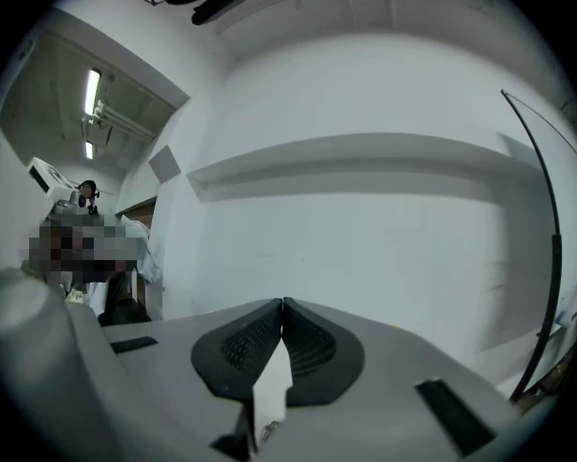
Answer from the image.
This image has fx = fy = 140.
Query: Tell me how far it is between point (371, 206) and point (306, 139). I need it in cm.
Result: 36.0
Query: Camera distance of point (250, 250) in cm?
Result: 67.4
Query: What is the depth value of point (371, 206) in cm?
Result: 51.2
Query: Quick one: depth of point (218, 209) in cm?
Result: 80.3
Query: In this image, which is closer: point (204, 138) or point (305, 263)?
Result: point (305, 263)
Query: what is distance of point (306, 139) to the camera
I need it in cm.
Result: 47.5
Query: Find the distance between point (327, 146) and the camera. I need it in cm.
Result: 49.6
